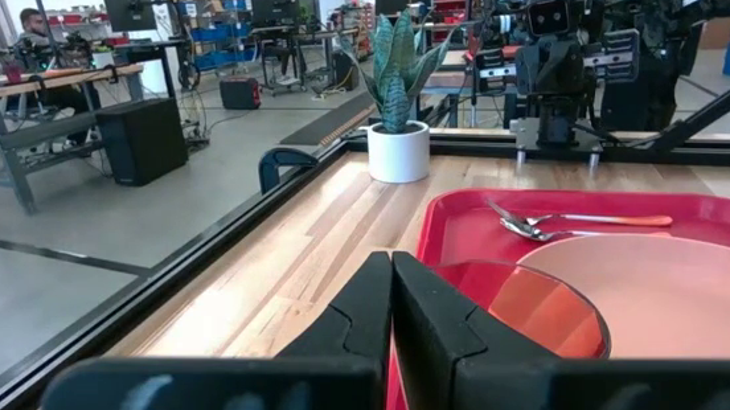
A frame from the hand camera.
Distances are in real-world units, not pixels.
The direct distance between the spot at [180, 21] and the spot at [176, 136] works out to 65.3 in.
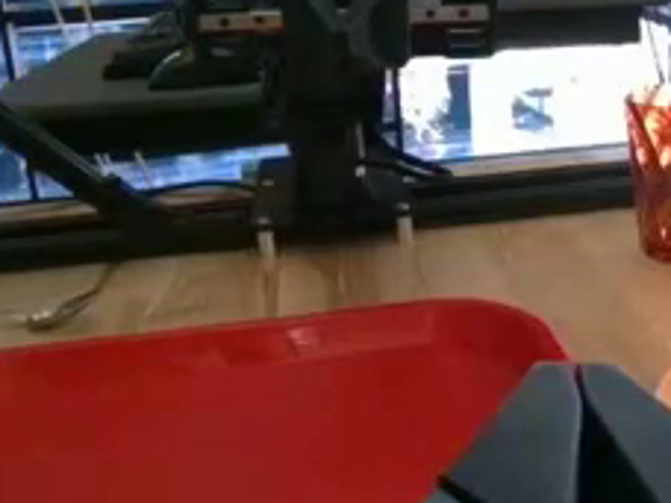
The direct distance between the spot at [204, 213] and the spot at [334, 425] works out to 13.4 in.
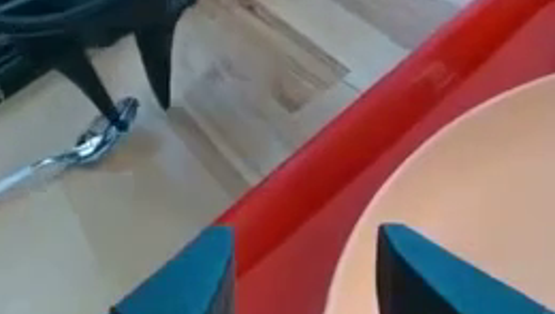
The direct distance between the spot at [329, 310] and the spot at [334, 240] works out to 2.8 in.
